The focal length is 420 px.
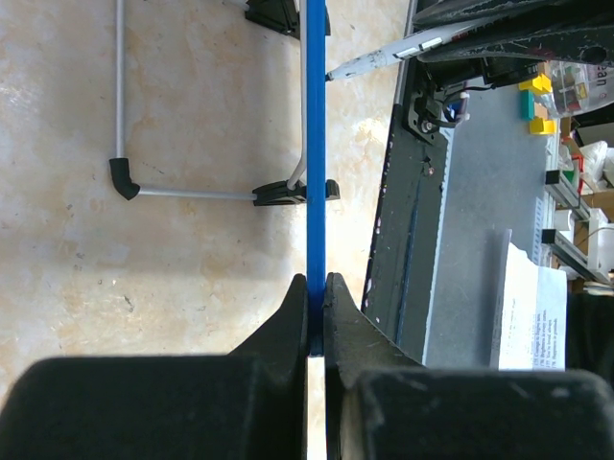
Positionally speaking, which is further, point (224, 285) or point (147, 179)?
point (224, 285)

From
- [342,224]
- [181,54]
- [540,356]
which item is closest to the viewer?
[181,54]

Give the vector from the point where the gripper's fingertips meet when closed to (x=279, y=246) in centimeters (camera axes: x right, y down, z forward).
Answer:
(-2.7, -0.6, 19.5)

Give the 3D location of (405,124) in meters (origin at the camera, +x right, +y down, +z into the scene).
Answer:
(0.112, -0.121, 0.468)

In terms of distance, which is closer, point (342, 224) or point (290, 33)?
point (290, 33)

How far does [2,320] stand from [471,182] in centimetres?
55.4

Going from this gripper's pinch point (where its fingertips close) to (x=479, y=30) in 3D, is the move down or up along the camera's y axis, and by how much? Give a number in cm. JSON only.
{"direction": "up", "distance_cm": 11.5}

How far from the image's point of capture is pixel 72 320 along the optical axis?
0.24 meters

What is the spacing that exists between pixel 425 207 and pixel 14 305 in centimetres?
41.3

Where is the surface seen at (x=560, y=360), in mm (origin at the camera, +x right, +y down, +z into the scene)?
(452, 233, 719)

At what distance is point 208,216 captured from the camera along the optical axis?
0.30 m

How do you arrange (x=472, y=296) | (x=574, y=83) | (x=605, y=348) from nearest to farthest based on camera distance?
(x=472, y=296), (x=574, y=83), (x=605, y=348)

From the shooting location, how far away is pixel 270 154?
1.114 feet

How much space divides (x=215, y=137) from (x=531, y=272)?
61.6cm

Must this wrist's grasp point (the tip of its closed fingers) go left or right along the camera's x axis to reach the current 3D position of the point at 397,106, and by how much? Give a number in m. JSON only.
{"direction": "right", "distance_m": 0.098}

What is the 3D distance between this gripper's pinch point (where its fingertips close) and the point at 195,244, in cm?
16.5

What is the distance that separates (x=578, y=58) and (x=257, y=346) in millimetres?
186

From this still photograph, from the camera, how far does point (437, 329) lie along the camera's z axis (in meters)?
0.51

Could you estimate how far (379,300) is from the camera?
43.5 cm

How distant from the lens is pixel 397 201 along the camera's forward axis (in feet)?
1.51

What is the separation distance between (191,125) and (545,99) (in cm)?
74.7

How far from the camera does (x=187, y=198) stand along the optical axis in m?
0.29

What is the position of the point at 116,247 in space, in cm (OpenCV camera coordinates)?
(-11.6, 1.1, 25.4)

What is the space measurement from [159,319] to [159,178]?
9.2 cm

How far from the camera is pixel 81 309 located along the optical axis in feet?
0.79

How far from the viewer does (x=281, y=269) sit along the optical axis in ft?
1.13

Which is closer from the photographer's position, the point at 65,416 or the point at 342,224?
the point at 65,416
